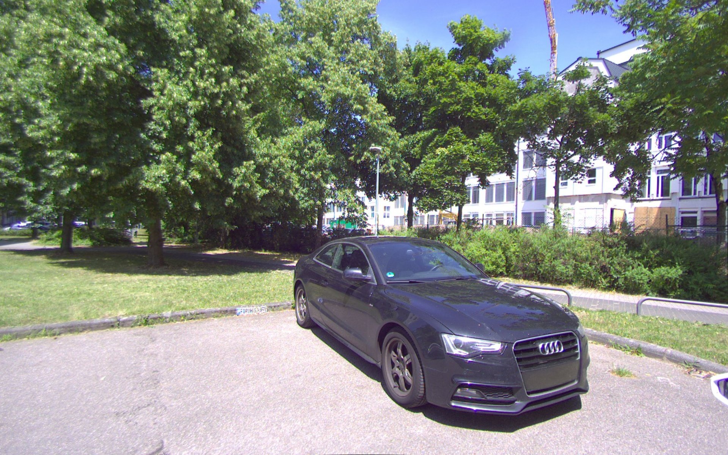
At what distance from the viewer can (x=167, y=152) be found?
30.7 ft

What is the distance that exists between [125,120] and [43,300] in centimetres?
527

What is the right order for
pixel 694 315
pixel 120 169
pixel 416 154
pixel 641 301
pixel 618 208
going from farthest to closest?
pixel 618 208, pixel 416 154, pixel 120 169, pixel 641 301, pixel 694 315

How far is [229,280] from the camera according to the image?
9.38 m

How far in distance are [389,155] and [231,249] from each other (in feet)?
33.7

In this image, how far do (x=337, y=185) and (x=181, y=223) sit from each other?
69.5 ft

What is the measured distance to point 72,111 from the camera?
907 cm

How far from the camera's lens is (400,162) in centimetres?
1622

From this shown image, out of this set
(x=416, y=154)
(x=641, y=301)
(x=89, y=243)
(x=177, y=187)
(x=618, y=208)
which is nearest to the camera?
(x=641, y=301)

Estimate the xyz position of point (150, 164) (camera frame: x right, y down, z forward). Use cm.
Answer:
(-576, -168, 996)

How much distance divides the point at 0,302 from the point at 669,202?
47.5 meters

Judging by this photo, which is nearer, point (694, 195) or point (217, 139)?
point (217, 139)

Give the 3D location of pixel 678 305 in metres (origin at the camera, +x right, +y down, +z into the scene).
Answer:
(6.64, 1.55, 7.95)

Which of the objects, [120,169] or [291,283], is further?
[120,169]

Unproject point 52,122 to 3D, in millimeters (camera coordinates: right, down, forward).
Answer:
(-7609, -2514, 9046)

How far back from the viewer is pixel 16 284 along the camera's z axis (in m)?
8.06

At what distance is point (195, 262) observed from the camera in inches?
550

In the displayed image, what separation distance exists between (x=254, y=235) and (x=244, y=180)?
15721 millimetres

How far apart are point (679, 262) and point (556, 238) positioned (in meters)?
3.00

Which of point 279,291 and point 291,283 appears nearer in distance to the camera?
point 291,283

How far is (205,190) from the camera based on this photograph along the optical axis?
10846 millimetres

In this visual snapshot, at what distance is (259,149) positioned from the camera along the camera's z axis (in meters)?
11.3

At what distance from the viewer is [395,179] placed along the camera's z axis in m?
16.7
